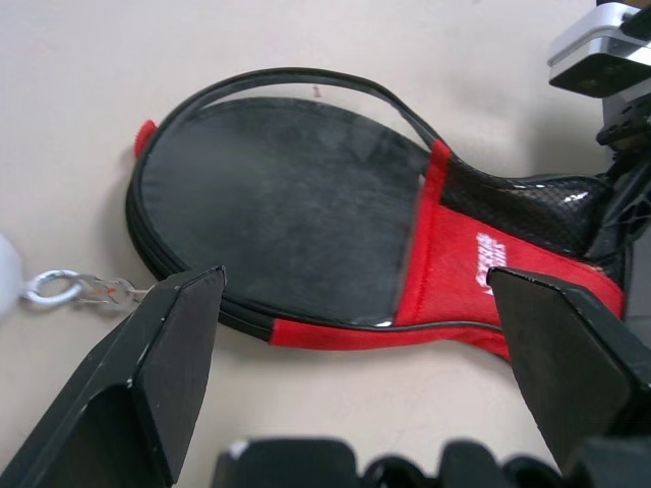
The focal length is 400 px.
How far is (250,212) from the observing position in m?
0.186

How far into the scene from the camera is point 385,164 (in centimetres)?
22.6

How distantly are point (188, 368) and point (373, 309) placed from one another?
0.353ft

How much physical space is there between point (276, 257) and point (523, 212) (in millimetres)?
137

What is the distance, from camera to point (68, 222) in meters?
0.184

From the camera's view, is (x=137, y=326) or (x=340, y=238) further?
(x=340, y=238)

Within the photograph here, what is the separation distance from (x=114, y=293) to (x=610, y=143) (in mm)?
282

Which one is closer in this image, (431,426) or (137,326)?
(137,326)

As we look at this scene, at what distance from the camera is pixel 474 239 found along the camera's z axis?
210mm

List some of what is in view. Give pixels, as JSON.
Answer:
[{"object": "small chain", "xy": [76, 292]}]

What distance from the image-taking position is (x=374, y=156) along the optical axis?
227mm

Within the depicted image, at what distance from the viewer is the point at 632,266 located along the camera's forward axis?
8.35 inches

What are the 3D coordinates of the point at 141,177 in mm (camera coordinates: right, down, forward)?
(-84, -31, 183)

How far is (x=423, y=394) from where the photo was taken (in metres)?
0.174

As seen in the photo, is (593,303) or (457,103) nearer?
(593,303)

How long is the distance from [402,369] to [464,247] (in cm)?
7.1

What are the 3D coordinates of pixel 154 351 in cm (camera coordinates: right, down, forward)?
(-2.7, 1.7, 6.3)

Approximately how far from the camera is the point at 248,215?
186 millimetres
